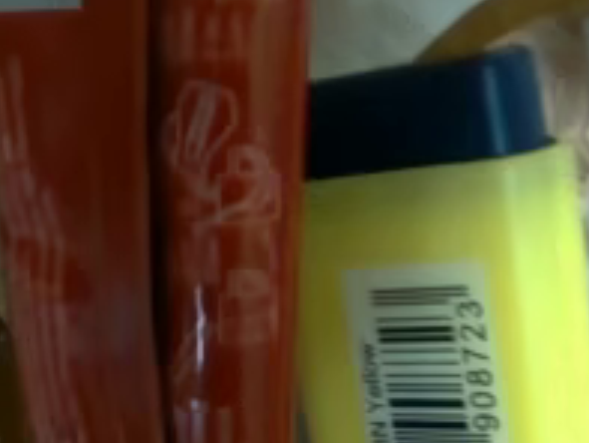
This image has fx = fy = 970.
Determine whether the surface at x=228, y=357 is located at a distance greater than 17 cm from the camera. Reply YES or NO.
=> NO.
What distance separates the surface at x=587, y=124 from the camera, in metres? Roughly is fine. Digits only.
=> 0.11
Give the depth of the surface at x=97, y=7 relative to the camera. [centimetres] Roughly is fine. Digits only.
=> 7
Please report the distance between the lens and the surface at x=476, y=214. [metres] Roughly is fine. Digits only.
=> 0.09
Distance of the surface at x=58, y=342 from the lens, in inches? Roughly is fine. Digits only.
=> 3
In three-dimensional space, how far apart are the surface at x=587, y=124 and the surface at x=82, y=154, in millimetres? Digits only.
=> 61
